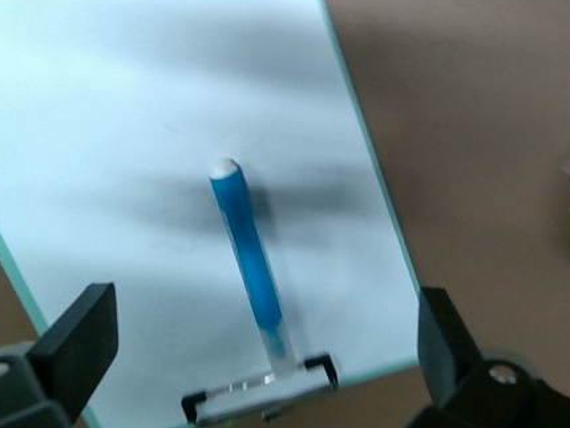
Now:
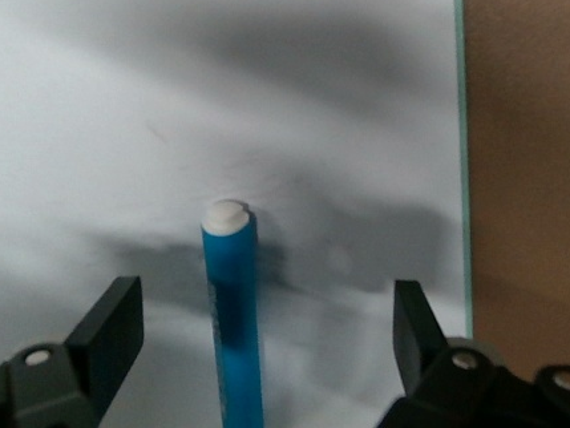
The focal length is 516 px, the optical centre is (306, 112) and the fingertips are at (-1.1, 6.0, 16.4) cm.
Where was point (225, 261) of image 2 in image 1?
[227, 195]
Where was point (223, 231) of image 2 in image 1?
[222, 176]
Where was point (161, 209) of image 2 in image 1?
[181, 172]
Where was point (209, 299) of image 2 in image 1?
[223, 220]
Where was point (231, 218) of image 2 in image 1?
[225, 168]
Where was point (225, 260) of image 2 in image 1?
[227, 195]
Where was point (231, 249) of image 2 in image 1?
[229, 187]
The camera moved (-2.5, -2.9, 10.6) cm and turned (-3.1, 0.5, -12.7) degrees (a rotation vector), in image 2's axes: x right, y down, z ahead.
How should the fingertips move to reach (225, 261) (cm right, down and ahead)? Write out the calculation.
In image 1: (227, 195)
Lens distortion: small
Without the rotation = (227, 195) rotated by (3.1, -0.5, 12.7) degrees = (210, 147)
Disparity in y = 147 − 261 = -114 px
Pixels from centre = 147 − 112 = 35 px
Depth = (focal length × move down − pixels from centre × move ahead) ÷ disparity = (516 × (-2.9) − 35 × 10.6) ÷ (-114) = (-1496.4 − 371) ÷ (-114) = -1867.4 ÷ (-114) = 16.4 cm
Right of the camera = (x − centre x) × depth ÷ focal length = (225 − 306) × 16.4 ÷ 516 = -2.6 cm
Down from the camera = (y − centre y) × depth ÷ focal length = (261 − 112) × 16.4 ÷ 516 = 4.7 cm
From the fingertips = (right, down, depth) − fingertips = (-2.6, 4.7, 16.4) − (-1.1, 6.0, 16.4) = (-1.5, -1.3, 0.0) cm
Between the fingers? maybe
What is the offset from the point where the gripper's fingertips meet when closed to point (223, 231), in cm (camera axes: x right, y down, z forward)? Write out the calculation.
In image 1: (222, 176)
Lens distortion: small
Without the rotation = (222, 176) rotated by (3.1, -0.5, 12.7) degrees = (209, 128)
Disparity in y = 128 − 231 = -103 px
Pixels from centre = 128 − 112 = 16 px
Depth = (focal length × move down − pixels from centre × move ahead) ÷ disparity = (516 × (-2.9) − 16 × 10.6) ÷ (-103) = (-1496.4 − 169.6) ÷ (-103) = -1666 ÷ (-103) = 16.2 cm
Right of the camera = (x − centre x) × depth ÷ focal length = (223 − 306) × 16.2 ÷ 516 = -2.6 cm
Down from the camera = (y − centre y) × depth ÷ focal length = (231 − 112) × 16.2 ÷ 516 = 3.7 cm
From the fingertips = (right, down, depth) − fingertips = (-2.6, 3.7, 16.2) − (-1.1, 6.0, 16.4) = (-1.5, -2.3, -0.2) cm
Between the fingers? no
